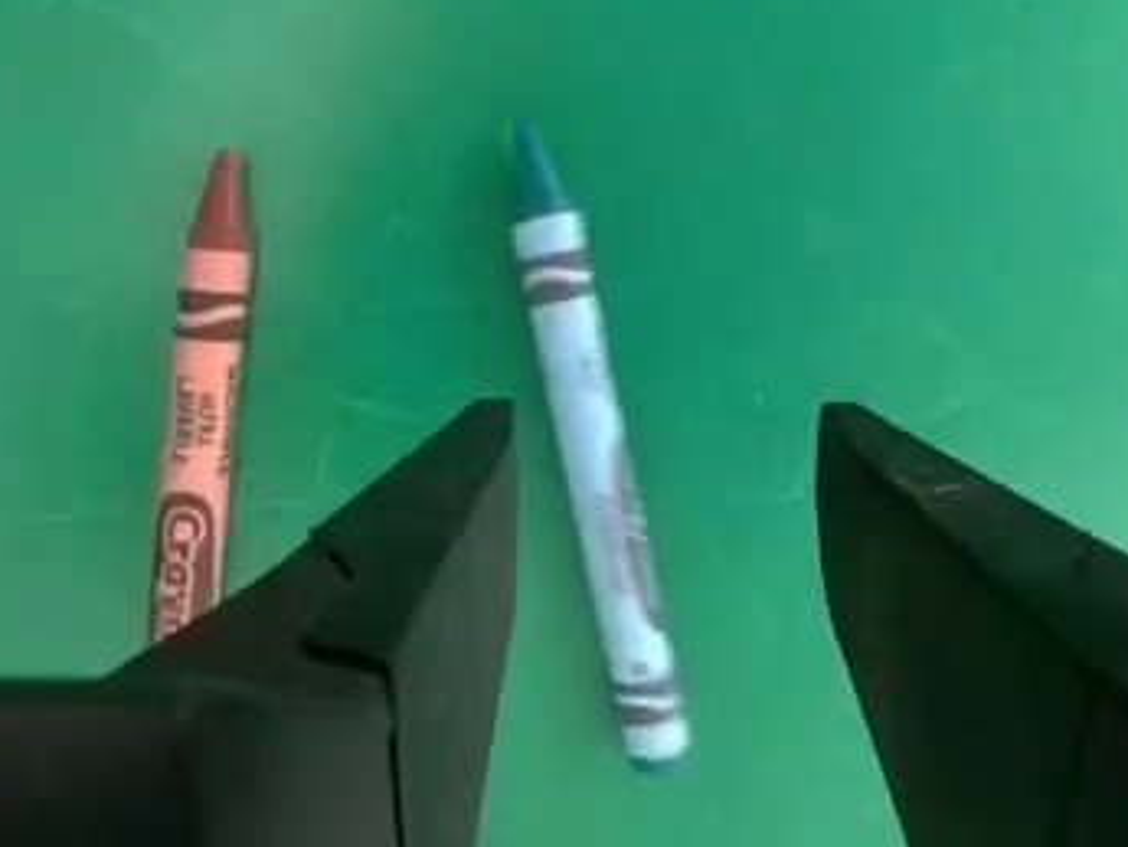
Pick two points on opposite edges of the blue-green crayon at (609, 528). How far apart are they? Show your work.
True size ≈ 9.4 cm
Opposite edges: (525, 124), (660, 767)
Size in the image = √((660 − 525)² + (767 − 124)²) = 657 px
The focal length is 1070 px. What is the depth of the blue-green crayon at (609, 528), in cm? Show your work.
Depth = focal length × true size ÷ size in the image = 1070 × 9.4 ÷ 657 = 15.3 cm
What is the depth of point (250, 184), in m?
0.141
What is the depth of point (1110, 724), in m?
0.060
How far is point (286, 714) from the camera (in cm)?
4.0
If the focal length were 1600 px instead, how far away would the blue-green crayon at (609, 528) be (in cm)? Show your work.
Depth = focal length × true size ÷ size in the image = 1600 × 9.4 ÷ 657 = 22.9 cm
